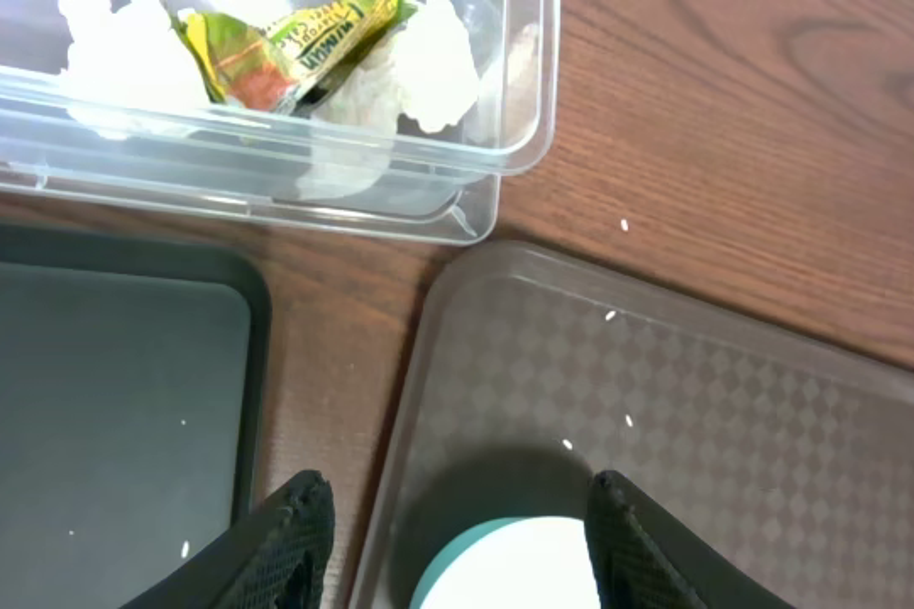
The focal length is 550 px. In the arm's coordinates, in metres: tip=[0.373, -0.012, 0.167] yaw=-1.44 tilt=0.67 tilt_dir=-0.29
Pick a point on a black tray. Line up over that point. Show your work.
Black tray: pixel (88, 335)
Where the gripper would land: (338, 428)
Error right in the picture ~ -0.106 m
Error up in the picture ~ 0.039 m
Picture right, in the arm's axes = (cos(yaw), sin(yaw)) = (cos(-1.44), sin(-1.44)) = (0.130, -0.991)
Picture up, in the arm's axes = (-sin(yaw), cos(yaw)) = (0.991, 0.130)
Move = error right * picture right + error up * picture up = -0.106 * (0.130, -0.991) + 0.039 * (0.991, 0.130) = (0.025, 0.110) m
New position = tip + move = (0.373, -0.012) + (0.025, 0.110) = (0.398, 0.098) m
Length of the move = sqrt(0.025**2 + 0.110**2) = 0.113 m
Lined up before moving (within 0.02 m)? 0.113 >= 0.02, so no
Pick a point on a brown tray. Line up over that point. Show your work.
Brown tray: pixel (811, 454)
Where the gripper would land: (338, 428)
Error right in the picture ~ 0.287 m
Error up in the picture ~ -0.021 m
Picture right, in the arm's axes = (cos(yaw), sin(yaw)) = (cos(-1.44), sin(-1.44)) = (0.130, -0.991)
Picture up, in the arm's axes = (-sin(yaw), cos(yaw)) = (0.991, 0.130)
Move = error right * picture right + error up * picture up = 0.287 * (0.130, -0.991) + (-0.021) * (0.991, 0.130) = (0.016, -0.287) m
New position = tip + move = (0.373, -0.012) + (0.016, -0.287) = (0.389, -0.299) m
Length of the move = sqrt(0.016**2 + (-0.287)**2) = 0.287 m
Lined up before moving (within 0.02 m)? 0.287 >= 0.02, so no
